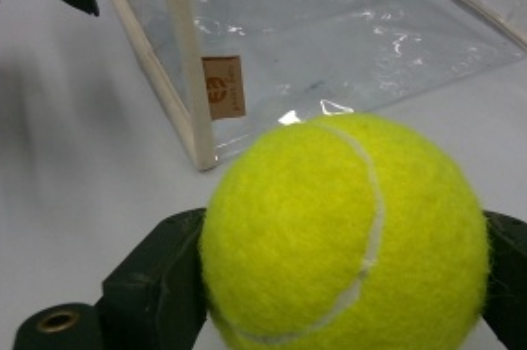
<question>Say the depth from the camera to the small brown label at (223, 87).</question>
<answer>About 19 centimeters.</answer>
